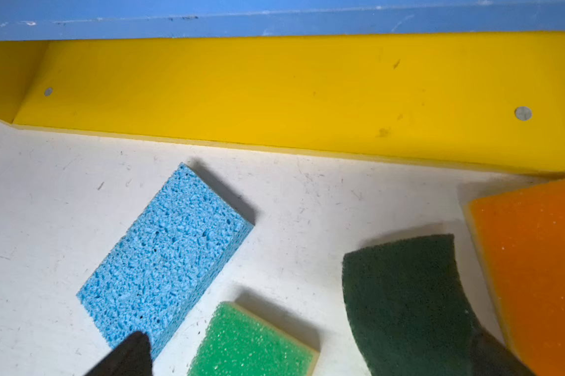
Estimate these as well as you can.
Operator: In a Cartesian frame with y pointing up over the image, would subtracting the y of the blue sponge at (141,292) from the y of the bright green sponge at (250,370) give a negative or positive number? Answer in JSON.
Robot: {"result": "negative"}
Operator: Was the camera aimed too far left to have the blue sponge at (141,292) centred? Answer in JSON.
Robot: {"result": "no"}
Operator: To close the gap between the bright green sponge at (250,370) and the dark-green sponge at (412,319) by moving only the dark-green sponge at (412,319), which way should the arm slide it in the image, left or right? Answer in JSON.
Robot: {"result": "left"}
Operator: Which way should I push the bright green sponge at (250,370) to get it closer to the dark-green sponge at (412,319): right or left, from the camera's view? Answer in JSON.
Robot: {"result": "right"}
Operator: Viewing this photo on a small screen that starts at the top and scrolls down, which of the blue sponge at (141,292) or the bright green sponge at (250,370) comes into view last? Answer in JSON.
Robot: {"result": "the bright green sponge"}
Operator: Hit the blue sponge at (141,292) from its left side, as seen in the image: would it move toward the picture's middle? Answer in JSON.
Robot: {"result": "yes"}
